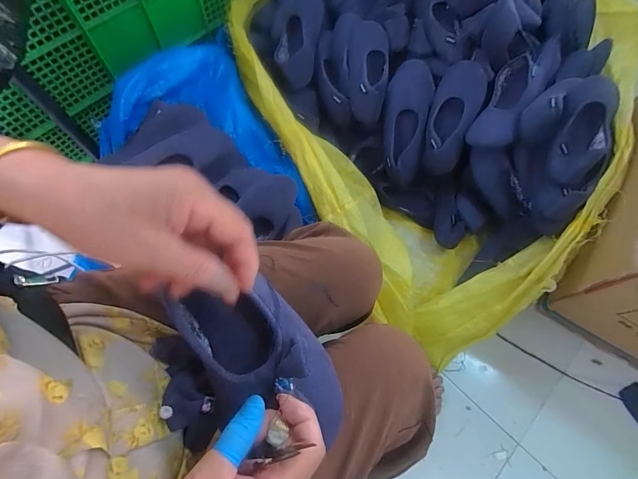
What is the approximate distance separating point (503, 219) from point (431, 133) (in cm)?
26.4

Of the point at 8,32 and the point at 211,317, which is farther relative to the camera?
the point at 8,32

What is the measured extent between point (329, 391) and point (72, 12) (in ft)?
2.917

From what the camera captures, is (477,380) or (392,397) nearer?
(392,397)

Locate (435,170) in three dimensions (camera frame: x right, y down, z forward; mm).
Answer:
(281, -167, 845)

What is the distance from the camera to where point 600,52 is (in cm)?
85.6

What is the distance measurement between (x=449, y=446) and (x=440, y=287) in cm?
33.5

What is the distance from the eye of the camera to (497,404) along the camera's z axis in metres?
0.771

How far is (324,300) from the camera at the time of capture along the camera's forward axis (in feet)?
1.205

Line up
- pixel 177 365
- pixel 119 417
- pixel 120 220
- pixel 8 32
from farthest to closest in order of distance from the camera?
pixel 8 32 → pixel 177 365 → pixel 119 417 → pixel 120 220

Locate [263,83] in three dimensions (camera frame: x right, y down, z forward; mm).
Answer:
(-124, -345, 778)

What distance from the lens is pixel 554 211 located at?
711 mm

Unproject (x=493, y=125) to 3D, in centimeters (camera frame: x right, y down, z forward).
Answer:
(38.5, -25.1, 77.2)

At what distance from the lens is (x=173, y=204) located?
20.6 cm

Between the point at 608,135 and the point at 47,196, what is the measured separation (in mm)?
925

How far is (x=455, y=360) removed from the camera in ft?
2.618

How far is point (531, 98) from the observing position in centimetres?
76.8

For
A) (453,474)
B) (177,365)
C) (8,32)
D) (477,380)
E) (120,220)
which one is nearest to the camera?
(120,220)

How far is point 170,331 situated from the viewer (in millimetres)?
330

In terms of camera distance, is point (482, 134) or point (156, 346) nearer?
point (156, 346)

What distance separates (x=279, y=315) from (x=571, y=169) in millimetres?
705

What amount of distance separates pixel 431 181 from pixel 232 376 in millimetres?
724

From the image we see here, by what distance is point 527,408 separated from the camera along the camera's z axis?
0.770 m
